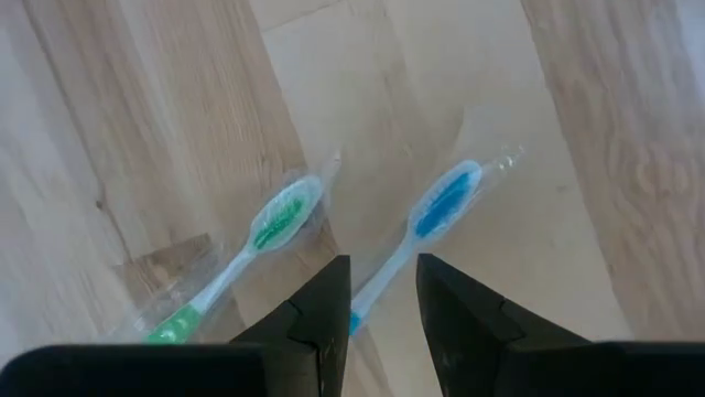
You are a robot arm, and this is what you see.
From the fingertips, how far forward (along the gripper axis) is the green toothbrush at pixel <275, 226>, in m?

0.015 m

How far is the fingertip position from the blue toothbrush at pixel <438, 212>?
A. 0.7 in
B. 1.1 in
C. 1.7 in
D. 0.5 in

B. 1.1 in

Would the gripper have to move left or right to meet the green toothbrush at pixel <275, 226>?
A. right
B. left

B. left

